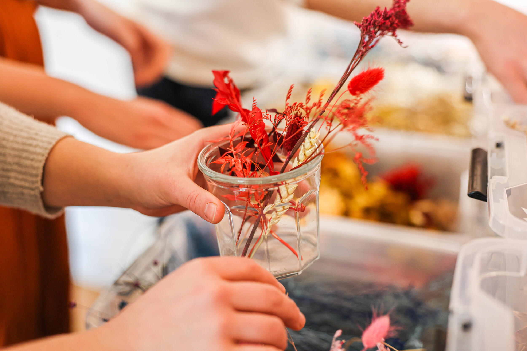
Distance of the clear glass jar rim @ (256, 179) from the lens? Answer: 31 centimetres
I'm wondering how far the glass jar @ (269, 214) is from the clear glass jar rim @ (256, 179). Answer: 4 centimetres
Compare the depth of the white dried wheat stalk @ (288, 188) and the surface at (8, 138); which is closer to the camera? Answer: The white dried wheat stalk @ (288, 188)
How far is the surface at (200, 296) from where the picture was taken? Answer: 28 centimetres
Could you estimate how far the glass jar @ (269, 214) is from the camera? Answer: 34 centimetres
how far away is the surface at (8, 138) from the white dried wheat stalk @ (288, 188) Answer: 26 centimetres
